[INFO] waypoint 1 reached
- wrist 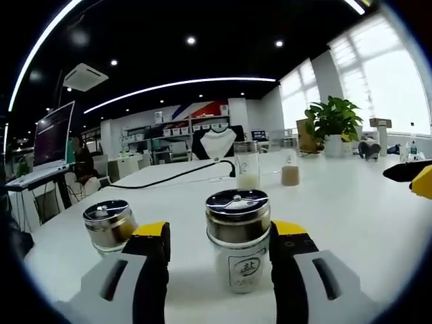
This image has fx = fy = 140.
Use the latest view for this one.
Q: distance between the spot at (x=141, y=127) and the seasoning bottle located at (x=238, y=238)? Estimated: 5.75 m.
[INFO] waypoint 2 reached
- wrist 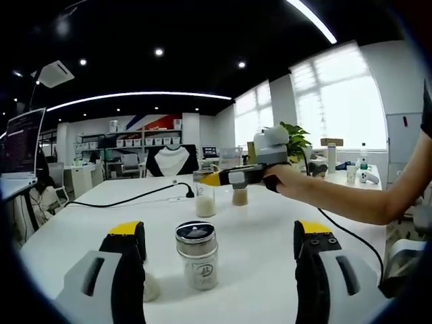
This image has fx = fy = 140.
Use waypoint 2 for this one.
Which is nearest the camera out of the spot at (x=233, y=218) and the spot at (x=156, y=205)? That's the spot at (x=233, y=218).
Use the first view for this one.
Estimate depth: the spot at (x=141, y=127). That's 4.75 m.
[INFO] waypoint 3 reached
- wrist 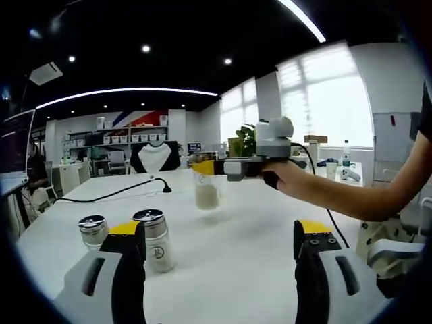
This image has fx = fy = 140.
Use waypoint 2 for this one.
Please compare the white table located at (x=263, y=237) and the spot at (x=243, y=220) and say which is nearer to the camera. It looks like the white table located at (x=263, y=237) is nearer.
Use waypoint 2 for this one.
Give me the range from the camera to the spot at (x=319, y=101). Somewhere near 1.87 m.
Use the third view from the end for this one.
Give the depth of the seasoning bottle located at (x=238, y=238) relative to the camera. Estimated at 0.07 m.
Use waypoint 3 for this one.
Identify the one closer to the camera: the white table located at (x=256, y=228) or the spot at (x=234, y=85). That's the white table located at (x=256, y=228).
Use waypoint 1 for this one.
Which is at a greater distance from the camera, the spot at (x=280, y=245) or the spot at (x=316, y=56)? The spot at (x=316, y=56), it's more distant.
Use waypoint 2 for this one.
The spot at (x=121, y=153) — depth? 4.20 m from the camera.
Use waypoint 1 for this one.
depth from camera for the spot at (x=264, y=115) Looks like 5.19 m.
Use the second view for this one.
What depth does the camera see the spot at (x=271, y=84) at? About 2.79 m.
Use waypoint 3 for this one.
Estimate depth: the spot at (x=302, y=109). Somewhere near 2.10 m.
